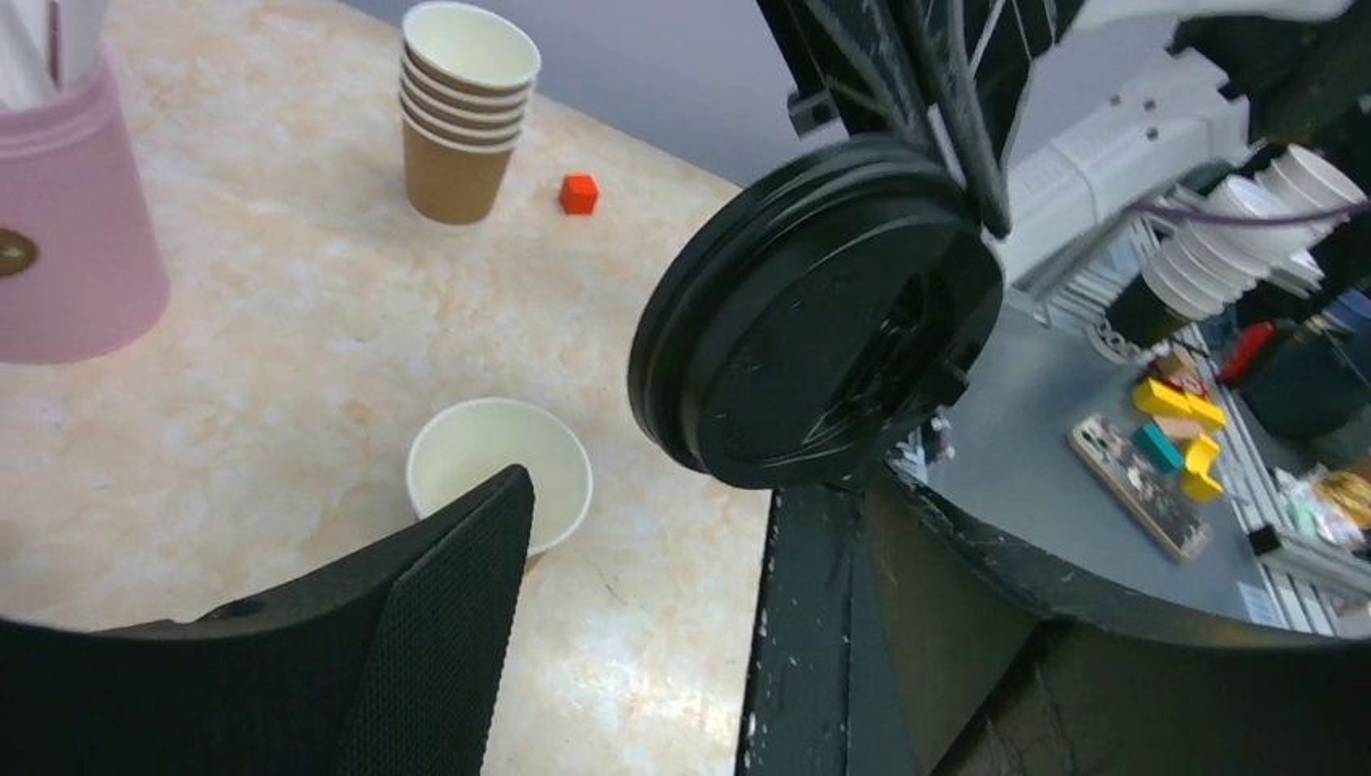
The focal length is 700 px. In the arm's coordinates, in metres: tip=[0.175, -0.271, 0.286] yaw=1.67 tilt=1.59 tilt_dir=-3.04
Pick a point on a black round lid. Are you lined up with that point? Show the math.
Black round lid: at (815, 324)
Going straight down, the gripper lands at: (696, 478)
Offset right in the picture: about 0.012 m
Offset up in the picture: about 0.015 m
Picture right, in the arm's axes = (cos(yaw), sin(yaw)) = (cos(1.67), sin(1.67)) = (-0.099, 0.995)
Picture up, in the arm's axes = (-sin(yaw), cos(yaw)) = (-0.995, -0.099)
Move = offset right * picture right + offset up * picture up = 0.012 * (-0.099, 0.995) + 0.015 * (-0.995, -0.099) = (-0.016, 0.010) m
Goal = tip + move = (0.175, -0.271) + (-0.016, 0.010) = (0.159, -0.261) m
Length of the move = sqrt((-0.016)^2 + 0.010^2) = 0.019 m
Lined up (within 0.02 m)? 0.019 < 0.02, so yes
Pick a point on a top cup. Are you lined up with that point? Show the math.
Top cup: at (472, 52)
Going straight down, the gripper lands at: (696, 478)
Offset right in the picture: about -0.117 m
Offset up in the picture: about 0.382 m
Picture right, in the arm's axes = (cos(yaw), sin(yaw)) = (cos(1.67), sin(1.67)) = (-0.099, 0.995)
Picture up, in the arm's axes = (-sin(yaw), cos(yaw)) = (-0.995, -0.099)
Move = offset right * picture right + offset up * picture up = -0.117 * (-0.099, 0.995) + 0.382 * (-0.995, -0.099) = (-0.369, -0.154) m
Goal = tip + move = (0.175, -0.271) + (-0.369, -0.154) = (-0.194, -0.425) m
Length of the move = sqrt((-0.369)^2 + (-0.154)^2) = 0.400 m
Lined up (within 0.02 m)? 0.400 >= 0.02, so no
